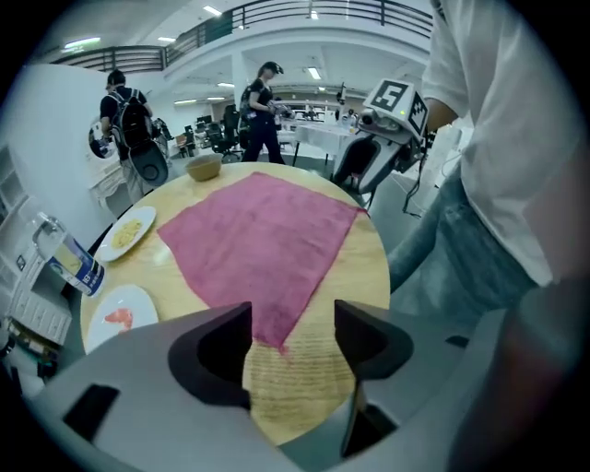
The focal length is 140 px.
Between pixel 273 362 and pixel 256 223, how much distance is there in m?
0.18

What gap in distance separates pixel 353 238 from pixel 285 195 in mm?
156

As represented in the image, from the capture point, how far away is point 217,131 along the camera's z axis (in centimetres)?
250.7

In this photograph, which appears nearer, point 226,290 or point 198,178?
point 226,290

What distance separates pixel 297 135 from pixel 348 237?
1934 millimetres

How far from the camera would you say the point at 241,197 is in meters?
0.27

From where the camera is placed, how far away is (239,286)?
144 mm

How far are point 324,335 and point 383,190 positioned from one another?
101.15 inches

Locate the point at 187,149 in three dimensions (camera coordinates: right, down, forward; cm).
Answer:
(-376.7, -303.3, 371.0)

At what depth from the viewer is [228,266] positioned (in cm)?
16.0

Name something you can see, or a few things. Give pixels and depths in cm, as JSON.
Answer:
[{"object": "towel", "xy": [264, 244], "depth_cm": 18.7}]

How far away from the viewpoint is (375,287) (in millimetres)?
150

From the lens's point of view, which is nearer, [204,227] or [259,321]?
[259,321]

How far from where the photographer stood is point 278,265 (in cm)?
16.7

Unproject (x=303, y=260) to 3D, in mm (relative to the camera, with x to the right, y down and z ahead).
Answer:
(12, 32, 174)

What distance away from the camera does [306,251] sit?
0.18 meters

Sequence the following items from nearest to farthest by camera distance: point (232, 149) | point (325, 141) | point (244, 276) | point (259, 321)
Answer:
point (259, 321), point (244, 276), point (325, 141), point (232, 149)

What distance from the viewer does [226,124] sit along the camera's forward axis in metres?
2.23
